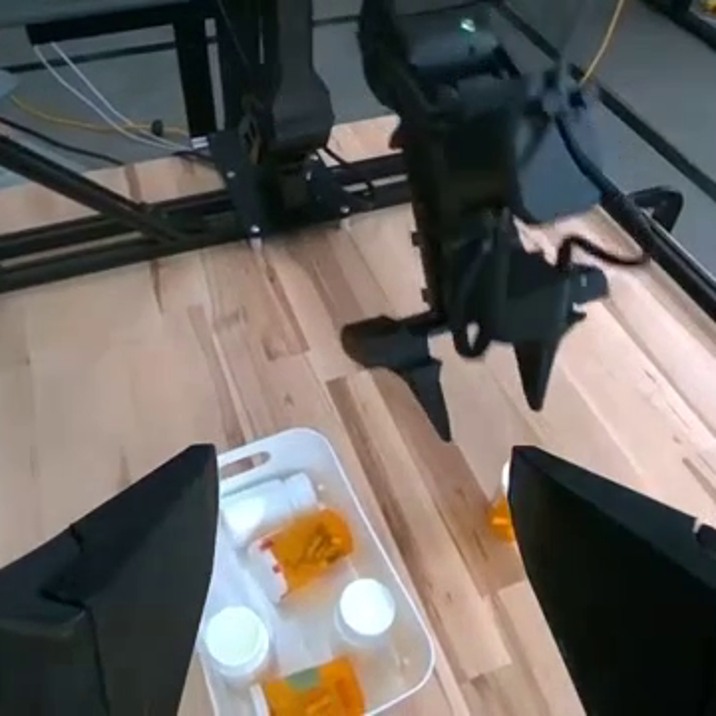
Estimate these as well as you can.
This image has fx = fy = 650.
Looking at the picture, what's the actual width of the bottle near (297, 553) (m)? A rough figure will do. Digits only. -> 0.04
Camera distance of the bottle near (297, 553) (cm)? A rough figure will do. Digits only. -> 49
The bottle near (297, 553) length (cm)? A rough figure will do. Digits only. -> 8
